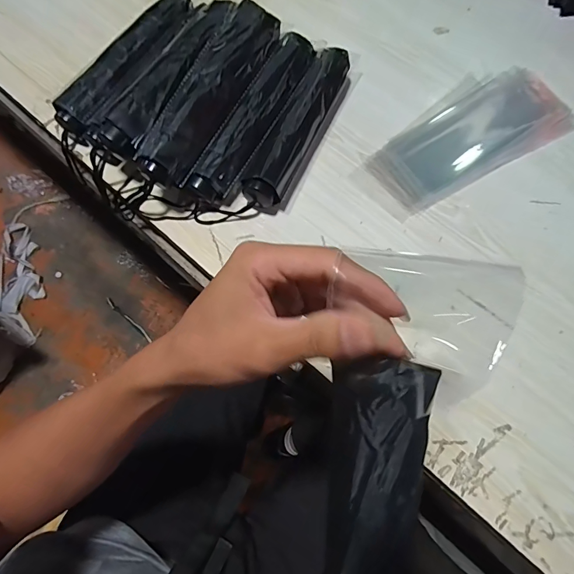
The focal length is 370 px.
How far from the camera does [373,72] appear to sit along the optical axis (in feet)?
1.766

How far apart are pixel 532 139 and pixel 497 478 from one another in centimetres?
42.1

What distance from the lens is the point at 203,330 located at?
0.210 metres

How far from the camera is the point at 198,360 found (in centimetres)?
20.7

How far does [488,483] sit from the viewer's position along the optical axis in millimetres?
367

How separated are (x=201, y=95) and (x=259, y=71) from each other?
0.086m

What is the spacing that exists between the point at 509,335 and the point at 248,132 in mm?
382

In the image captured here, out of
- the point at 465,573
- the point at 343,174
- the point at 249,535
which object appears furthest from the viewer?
the point at 465,573

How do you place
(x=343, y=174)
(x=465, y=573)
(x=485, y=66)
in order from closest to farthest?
(x=343, y=174), (x=485, y=66), (x=465, y=573)

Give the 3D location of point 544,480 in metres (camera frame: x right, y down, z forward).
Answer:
(0.263, 0.199, 0.369)

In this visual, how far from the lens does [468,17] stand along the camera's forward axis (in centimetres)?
58.3

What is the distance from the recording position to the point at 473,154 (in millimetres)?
491

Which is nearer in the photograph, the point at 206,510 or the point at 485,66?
the point at 206,510

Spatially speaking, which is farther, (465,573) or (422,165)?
(465,573)

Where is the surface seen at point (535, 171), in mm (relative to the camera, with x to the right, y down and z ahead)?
(320, -146, 492)

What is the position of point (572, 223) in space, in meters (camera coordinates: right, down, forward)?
(0.353, -0.077, 0.471)

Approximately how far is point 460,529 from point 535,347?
810 millimetres

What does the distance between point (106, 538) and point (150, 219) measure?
363 millimetres

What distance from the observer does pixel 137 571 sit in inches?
13.27

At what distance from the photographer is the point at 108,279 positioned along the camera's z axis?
1.253m

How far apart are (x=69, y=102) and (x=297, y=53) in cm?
28.3

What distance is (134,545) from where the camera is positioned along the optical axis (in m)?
0.369

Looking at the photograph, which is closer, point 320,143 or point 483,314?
point 483,314
